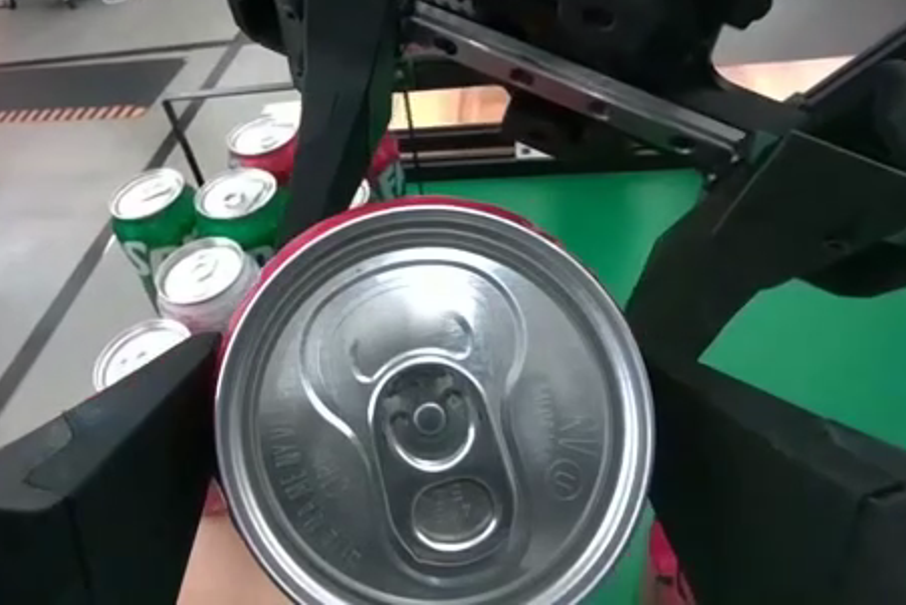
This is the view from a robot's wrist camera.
> Where does the red can at 262,139 sit, left or right, with respect to the gripper?
Left.
> After going 400 millimetres forward, am I still short of the Sprite can at 240,195? True or false?
False.
> Quick one: lateral offset from the jaws to the Sprite can at 240,195 (millimeters)?
93 millimetres to the left.
